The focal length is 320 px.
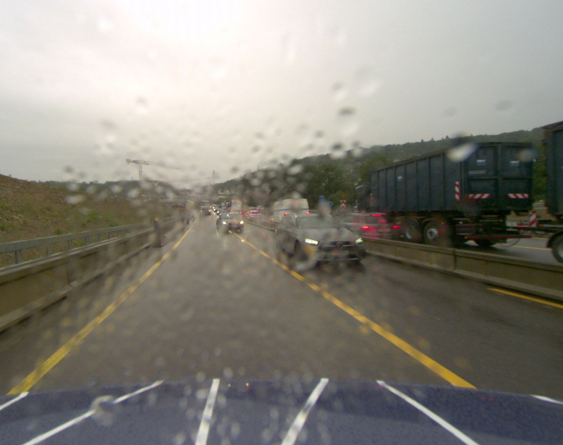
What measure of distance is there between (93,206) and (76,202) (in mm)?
3417

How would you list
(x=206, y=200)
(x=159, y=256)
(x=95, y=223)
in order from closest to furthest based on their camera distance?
(x=159, y=256) < (x=95, y=223) < (x=206, y=200)

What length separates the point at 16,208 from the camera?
1542cm

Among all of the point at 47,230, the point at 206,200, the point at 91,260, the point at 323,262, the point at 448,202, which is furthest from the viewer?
the point at 206,200

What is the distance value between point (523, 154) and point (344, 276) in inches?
310

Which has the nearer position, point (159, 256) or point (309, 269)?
point (309, 269)

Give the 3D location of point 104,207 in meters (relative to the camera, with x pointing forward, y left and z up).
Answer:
(32.85, 20.12, 1.61)

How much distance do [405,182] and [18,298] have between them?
15.4m

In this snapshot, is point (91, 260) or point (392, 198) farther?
point (392, 198)

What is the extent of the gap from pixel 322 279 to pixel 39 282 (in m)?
6.04

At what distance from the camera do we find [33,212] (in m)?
16.7

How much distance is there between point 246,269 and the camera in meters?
9.38

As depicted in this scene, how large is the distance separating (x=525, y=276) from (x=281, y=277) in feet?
14.6

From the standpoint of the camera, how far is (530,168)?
12.2 m

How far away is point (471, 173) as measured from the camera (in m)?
12.5

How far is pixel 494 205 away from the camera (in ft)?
39.3

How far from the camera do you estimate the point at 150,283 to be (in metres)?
7.51

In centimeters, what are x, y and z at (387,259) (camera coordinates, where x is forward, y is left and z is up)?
(1060, -303, -114)

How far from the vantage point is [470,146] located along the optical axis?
12417 millimetres

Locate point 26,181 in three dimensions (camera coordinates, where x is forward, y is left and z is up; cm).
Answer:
(2282, 2125, 343)

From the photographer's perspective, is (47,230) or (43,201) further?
(43,201)

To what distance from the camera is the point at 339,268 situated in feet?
32.7

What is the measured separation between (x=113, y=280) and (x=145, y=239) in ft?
22.9
